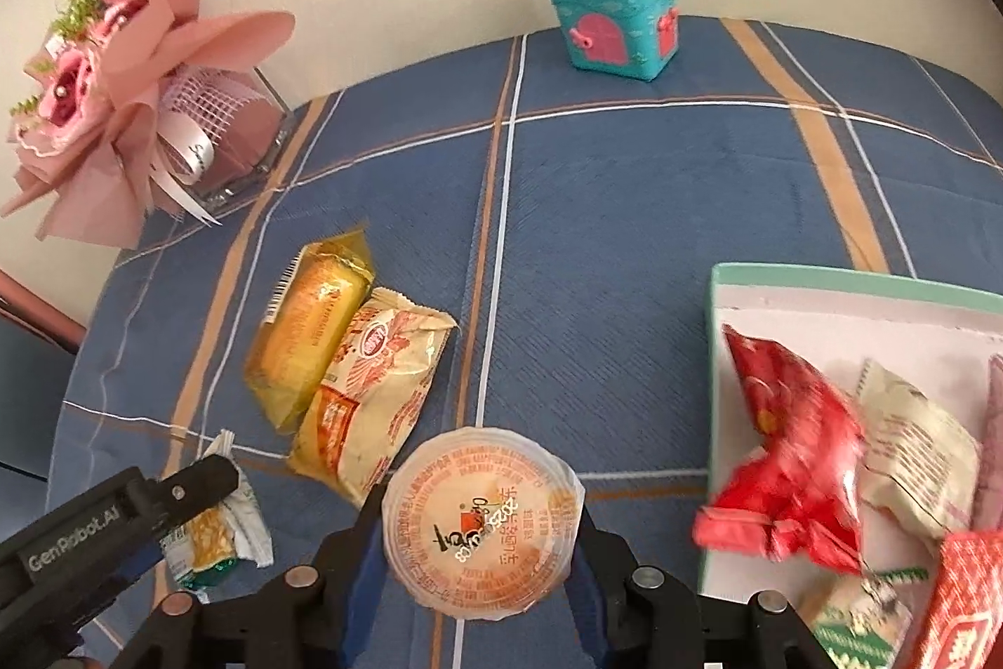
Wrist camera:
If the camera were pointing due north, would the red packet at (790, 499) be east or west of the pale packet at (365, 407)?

east

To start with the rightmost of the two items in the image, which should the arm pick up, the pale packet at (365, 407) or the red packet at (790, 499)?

the red packet

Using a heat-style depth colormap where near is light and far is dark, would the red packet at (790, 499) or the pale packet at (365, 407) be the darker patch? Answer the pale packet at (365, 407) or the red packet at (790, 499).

the pale packet

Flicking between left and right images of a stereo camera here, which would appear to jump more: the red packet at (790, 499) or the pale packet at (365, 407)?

the red packet

